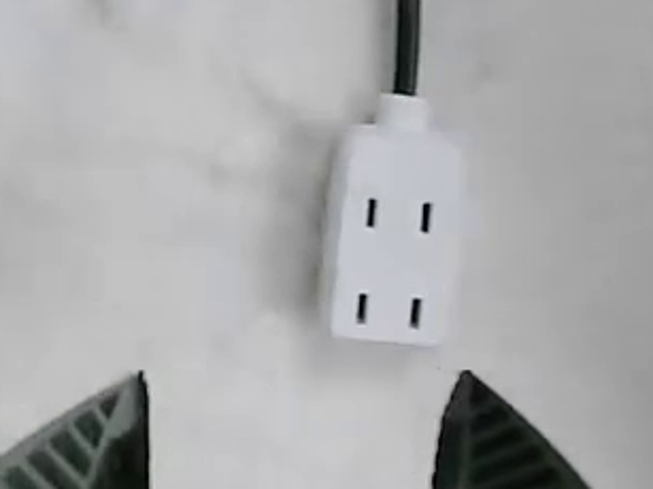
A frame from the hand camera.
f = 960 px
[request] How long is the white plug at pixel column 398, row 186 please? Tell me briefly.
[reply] About 5.8cm.
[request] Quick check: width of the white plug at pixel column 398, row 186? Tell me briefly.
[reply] Close to 3.2cm.
